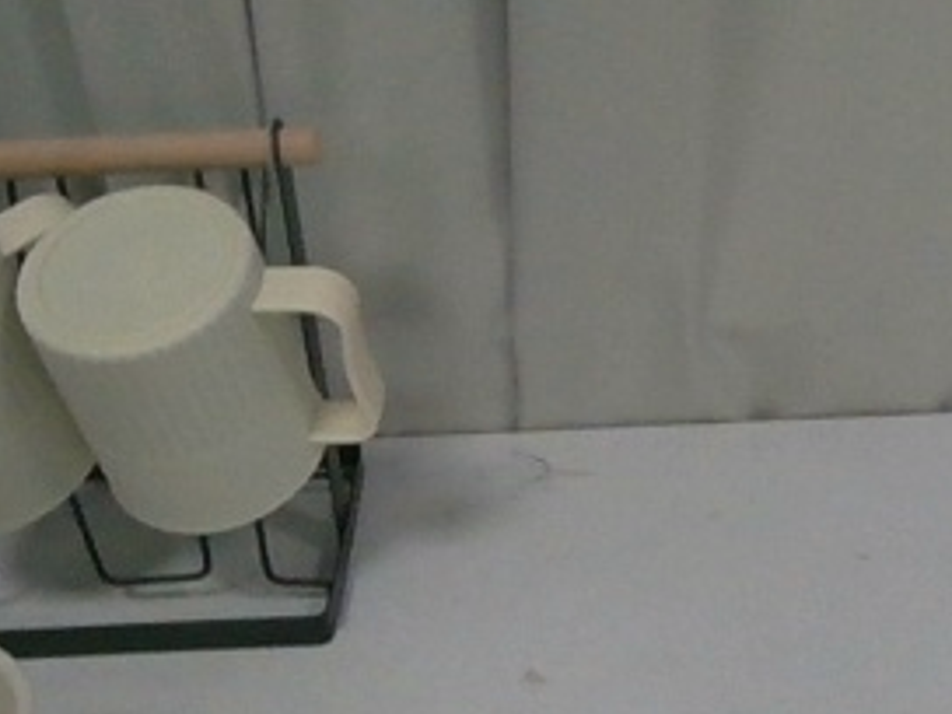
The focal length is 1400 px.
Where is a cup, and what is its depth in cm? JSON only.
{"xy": [155, 313], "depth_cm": 42.2}
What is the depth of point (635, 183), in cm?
56.3
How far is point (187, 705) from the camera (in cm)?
49.5
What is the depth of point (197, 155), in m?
0.480
